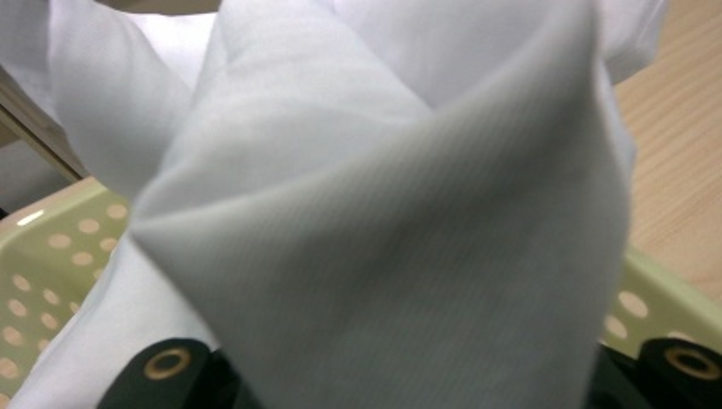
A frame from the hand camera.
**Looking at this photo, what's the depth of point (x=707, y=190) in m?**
0.208 metres

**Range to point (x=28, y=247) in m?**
0.178 metres

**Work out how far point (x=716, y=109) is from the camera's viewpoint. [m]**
0.245 metres

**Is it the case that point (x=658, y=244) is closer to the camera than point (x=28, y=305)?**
No

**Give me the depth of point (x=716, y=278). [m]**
0.177 metres

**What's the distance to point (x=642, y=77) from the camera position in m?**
0.281 metres

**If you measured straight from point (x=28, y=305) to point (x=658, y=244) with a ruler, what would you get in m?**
0.312 metres

